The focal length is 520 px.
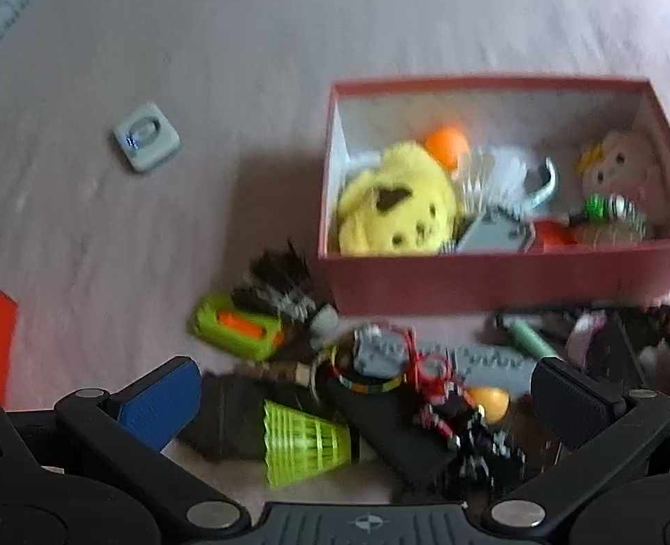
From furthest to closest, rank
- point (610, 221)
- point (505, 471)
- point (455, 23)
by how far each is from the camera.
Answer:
point (455, 23), point (610, 221), point (505, 471)

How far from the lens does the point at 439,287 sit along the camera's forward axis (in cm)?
35.7

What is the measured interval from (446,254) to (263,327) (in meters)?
0.16

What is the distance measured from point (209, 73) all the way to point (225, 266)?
27.7 centimetres

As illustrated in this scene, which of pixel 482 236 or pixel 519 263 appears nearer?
pixel 519 263

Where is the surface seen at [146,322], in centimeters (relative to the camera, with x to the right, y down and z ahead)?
(-16.7, 4.5, 43.6)

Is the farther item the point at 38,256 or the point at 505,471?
the point at 38,256

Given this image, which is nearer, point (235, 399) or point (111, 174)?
point (235, 399)

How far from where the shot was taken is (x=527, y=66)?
51.6cm

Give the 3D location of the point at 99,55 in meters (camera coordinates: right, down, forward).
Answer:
(-0.353, -0.312, 0.659)

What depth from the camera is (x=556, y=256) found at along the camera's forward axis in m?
0.31

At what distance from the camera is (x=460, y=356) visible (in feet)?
1.17

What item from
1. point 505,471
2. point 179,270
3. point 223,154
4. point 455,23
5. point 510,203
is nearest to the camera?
point 505,471

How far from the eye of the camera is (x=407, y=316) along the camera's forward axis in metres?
0.40

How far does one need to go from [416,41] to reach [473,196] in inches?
10.40

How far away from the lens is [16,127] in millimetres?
623

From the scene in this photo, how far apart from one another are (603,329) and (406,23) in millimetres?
436

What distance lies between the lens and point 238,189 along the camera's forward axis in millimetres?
489

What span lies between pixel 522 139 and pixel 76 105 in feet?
1.83

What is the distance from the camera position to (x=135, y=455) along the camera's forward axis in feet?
0.25

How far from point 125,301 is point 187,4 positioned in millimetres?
480

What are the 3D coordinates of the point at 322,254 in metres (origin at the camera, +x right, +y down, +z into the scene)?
(-0.008, -0.011, 0.333)

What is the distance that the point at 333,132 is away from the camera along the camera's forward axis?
0.40 meters
